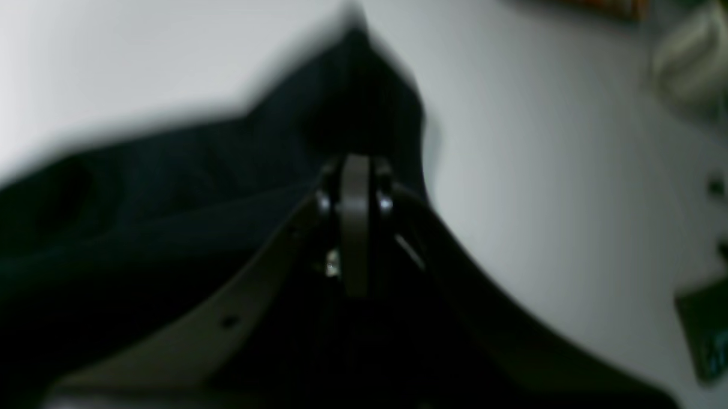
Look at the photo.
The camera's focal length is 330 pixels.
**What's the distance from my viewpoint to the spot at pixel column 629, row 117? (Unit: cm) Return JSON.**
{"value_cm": 33.1}

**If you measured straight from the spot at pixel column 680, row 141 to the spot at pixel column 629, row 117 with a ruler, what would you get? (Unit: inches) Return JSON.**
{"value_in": 2.7}

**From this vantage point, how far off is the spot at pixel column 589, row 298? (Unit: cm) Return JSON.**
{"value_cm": 26.0}

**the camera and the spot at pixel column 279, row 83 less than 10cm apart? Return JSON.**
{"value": false}

